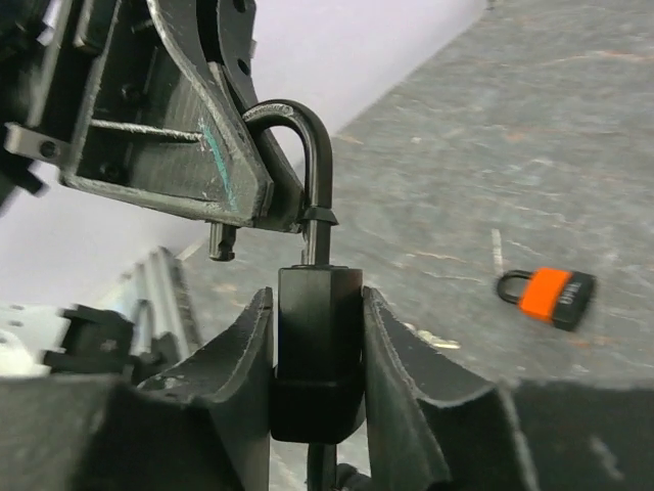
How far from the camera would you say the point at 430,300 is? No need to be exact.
Its depth is about 0.42m.
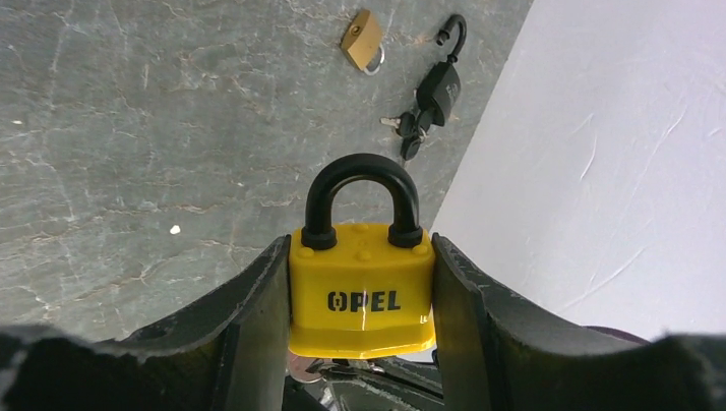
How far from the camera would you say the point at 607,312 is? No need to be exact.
Its depth is about 0.61m.
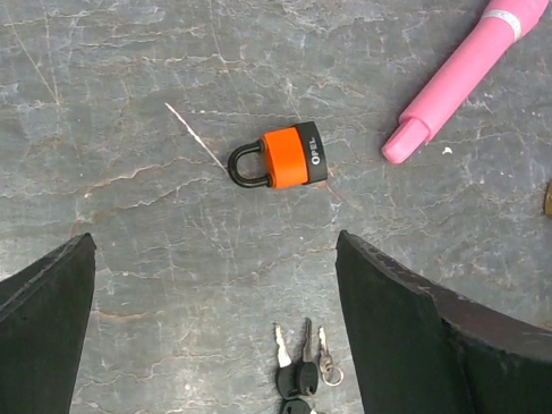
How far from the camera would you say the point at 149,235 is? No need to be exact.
Its depth is about 0.33m.
